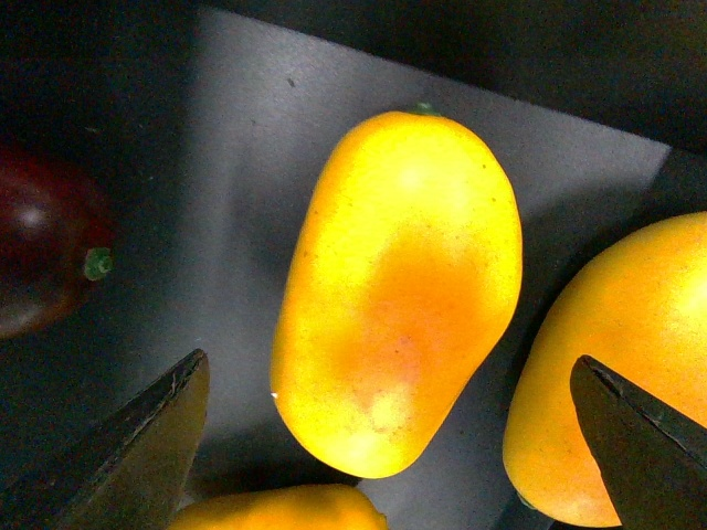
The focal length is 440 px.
Question: If this photo were flipped left to right, would the dark red fruit at <39, 254> appear to the right or left of the orange-yellow mango?
Answer: right

Question: After rotating the image 180 degrees, does the orange-yellow mango appear to the left of the dark red fruit at <39, 254>?
Answer: yes

